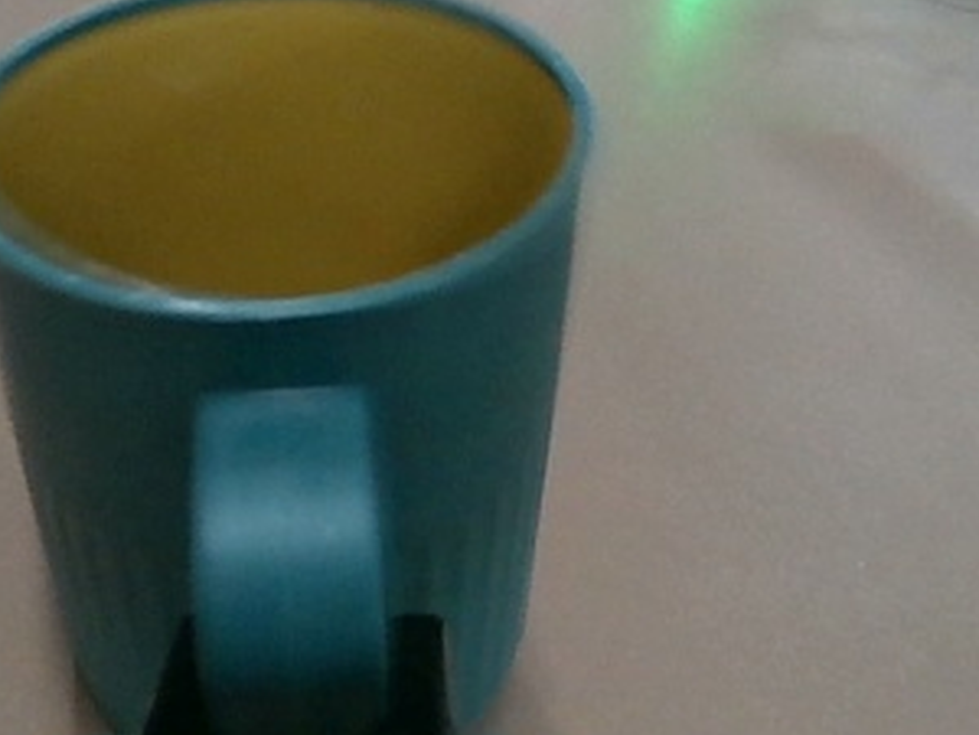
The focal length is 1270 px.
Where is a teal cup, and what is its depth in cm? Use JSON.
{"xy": [265, 210], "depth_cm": 20.2}
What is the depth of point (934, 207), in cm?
49.2
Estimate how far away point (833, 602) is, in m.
0.268
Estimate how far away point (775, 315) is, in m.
0.377
